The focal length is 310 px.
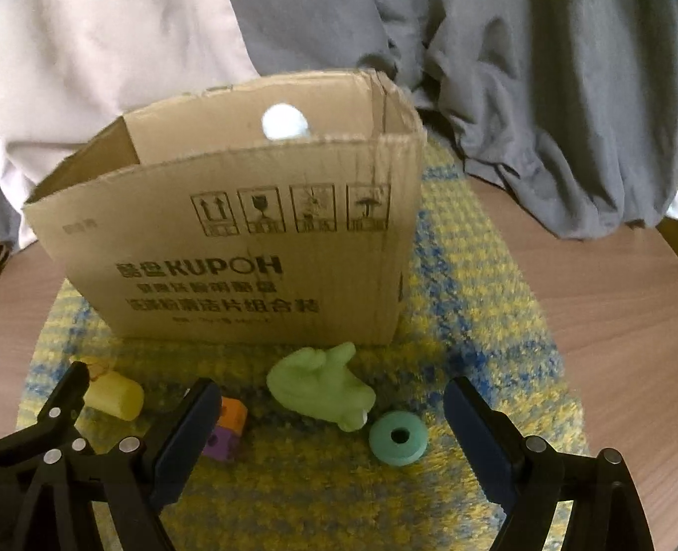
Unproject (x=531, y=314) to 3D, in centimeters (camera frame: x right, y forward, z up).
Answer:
(16.1, 22.0, -3.0)

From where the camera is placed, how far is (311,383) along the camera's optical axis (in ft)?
0.502

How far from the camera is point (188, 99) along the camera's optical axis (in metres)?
0.204

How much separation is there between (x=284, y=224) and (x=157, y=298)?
10.7 cm

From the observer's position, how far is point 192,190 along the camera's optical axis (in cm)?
11.2

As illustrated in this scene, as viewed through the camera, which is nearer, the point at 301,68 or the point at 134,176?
the point at 134,176

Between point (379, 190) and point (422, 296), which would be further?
point (422, 296)

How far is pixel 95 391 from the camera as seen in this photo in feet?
0.510

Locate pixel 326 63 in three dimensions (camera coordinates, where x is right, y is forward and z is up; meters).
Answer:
(-0.014, 0.321, 0.268)

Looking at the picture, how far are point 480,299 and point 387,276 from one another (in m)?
0.124

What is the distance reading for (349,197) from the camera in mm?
116

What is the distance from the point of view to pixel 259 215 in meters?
0.123

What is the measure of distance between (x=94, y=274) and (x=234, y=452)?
0.471ft

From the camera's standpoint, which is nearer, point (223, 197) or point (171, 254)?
point (223, 197)

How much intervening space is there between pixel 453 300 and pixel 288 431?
0.521 ft

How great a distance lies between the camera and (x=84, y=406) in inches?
6.85

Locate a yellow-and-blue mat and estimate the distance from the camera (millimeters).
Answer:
(491, 272), 253 millimeters

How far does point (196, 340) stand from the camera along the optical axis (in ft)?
0.690
